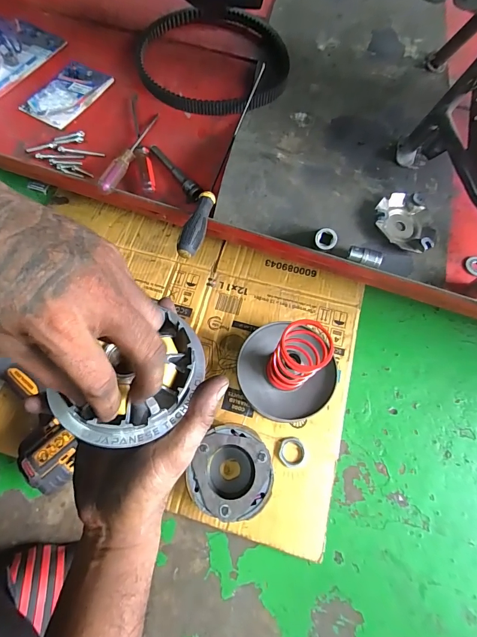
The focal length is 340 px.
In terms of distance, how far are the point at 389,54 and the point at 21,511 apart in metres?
0.932

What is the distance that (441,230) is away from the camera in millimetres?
476

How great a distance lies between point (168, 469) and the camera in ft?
0.749

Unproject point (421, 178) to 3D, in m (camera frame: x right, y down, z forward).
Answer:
(0.270, -0.207, 0.510)

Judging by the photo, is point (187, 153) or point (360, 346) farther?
point (360, 346)

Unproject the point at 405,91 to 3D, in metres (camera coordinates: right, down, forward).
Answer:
(0.280, -0.382, 0.572)

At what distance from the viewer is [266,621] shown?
0.448 metres

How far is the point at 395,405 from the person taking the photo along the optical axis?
0.543 meters

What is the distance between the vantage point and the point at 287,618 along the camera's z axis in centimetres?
44.9

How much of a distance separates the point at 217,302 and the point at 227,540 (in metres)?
0.343

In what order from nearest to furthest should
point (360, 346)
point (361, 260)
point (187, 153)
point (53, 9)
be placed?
point (361, 260), point (187, 153), point (360, 346), point (53, 9)

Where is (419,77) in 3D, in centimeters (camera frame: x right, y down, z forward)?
(30.9, -41.5, 58.4)

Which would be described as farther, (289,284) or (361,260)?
(289,284)

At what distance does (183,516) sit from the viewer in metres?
0.473

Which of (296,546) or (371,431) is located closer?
(296,546)

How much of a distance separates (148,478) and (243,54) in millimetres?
704

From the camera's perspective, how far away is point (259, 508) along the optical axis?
0.449m

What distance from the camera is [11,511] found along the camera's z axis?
0.477 metres

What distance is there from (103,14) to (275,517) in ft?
3.075

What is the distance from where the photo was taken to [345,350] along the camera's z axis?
0.554 m

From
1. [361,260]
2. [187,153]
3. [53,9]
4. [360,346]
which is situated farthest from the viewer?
[53,9]

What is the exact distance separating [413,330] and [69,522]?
0.595 metres
